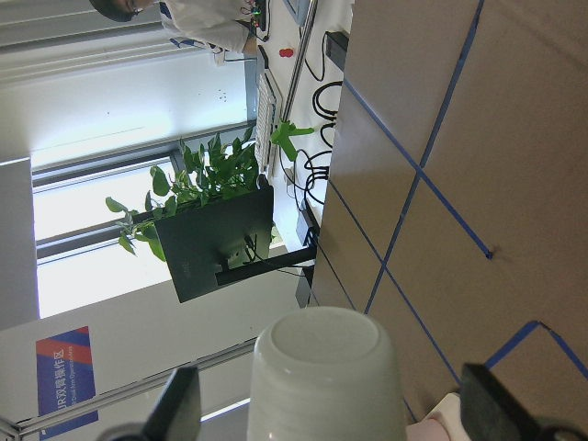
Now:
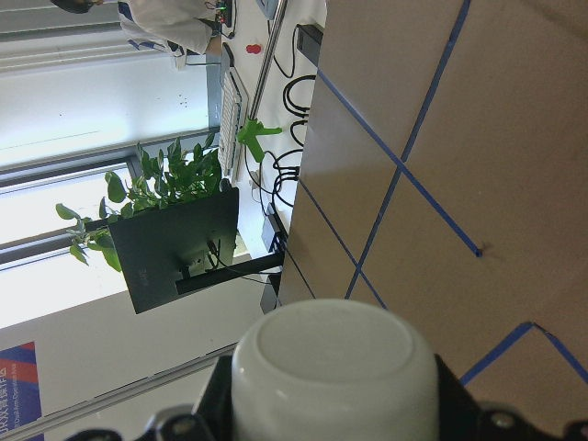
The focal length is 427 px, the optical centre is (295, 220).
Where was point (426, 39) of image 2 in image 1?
[440, 55]
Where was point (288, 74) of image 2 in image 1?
[319, 78]
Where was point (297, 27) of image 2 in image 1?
[326, 34]
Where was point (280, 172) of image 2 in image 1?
[312, 171]
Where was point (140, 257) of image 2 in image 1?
[182, 251]
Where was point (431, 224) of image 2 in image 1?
[447, 227]
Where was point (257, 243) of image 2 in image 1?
[293, 237]
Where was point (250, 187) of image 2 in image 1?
[285, 184]
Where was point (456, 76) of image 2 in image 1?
[466, 91]
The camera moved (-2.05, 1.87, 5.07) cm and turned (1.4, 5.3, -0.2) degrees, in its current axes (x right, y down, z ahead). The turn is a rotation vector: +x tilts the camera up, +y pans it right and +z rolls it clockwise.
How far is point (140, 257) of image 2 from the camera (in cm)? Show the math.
Match in image 1: (182, 251)
Lens distortion: small
With the camera's turn undone = (182, 251) rotated by (-1.4, -5.3, 0.2) degrees = (138, 262)
Parallax in y = 262 − 257 = 5 px, too small to triangulate
Depth by eye ≈ 107.9 cm
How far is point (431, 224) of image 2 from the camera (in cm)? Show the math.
Match in image 1: (447, 227)
Lens distortion: small
With the camera's turn undone = (447, 227) rotated by (-1.4, -5.3, 0.2) degrees = (404, 238)
Parallax in x = 404 − 431 = -27 px
Pixels from centre = 404 − 295 = 109 px
Depth = (focal length × move right − pixels from centre × move ahead) / parallax = (427 × (-2.05) − 109 × 5.07) / (-27) = (-875.35 − 552.63) / (-27) = -1427.98 / (-27) = 52.9 cm
